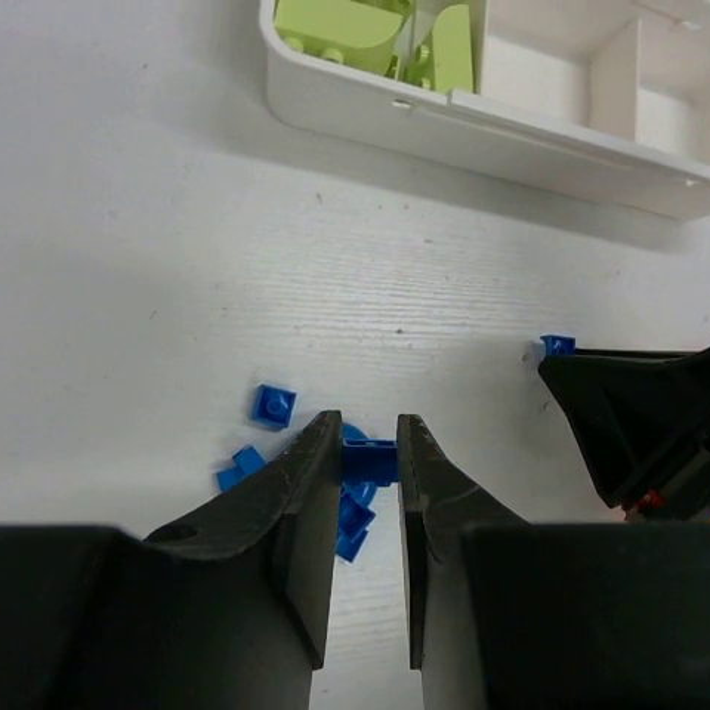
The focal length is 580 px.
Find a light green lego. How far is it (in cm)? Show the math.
Location: (443, 67)
Edge pixels: (416, 50), (470, 47)
Size in pixels = sqrt((470 - 416)**2 + (50 - 47)**2) = 54 px
True size ~ 2.5 cm
Depth = focal length * true size / size in pixels = 580 * 2.5 / 54 = 26.9 cm
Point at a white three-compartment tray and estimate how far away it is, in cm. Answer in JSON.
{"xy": [661, 107], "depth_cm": 34.4}
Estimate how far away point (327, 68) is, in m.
0.215
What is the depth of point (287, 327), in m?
0.261
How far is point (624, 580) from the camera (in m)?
0.032
